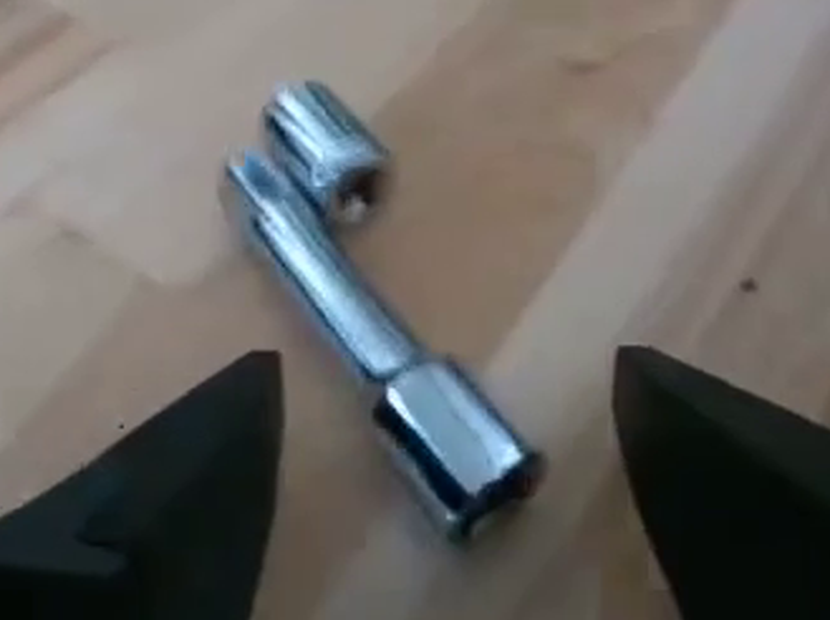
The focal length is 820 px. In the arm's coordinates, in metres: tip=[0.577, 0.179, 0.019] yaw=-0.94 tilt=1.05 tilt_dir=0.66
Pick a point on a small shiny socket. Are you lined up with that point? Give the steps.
Small shiny socket: pixel (324, 147)
Where the gripper would land if lowered vertically: (449, 380)
Offset right in the image ≈ -0.017 m
Offset up in the image ≈ 0.037 m
Image right, in the arm's axes = (cos(yaw), sin(yaw)) = (cos(-0.94), sin(-0.94)) = (0.590, -0.808)
Image up, in the arm's axes = (-sin(yaw), cos(yaw)) = (0.808, 0.590)
Move = offset right · image right + offset up · image up = -0.017 · (0.590, -0.808) + 0.037 · (0.808, 0.590) = (0.020, 0.036) m
New position = tip + move = (0.577, 0.179) + (0.020, 0.036) = (0.597, 0.215) m
Length of the move = √(0.020² + 0.036²) = 0.041 m
Lined up (within 0.02 m)? 0.041 ≥ 0.02, so no
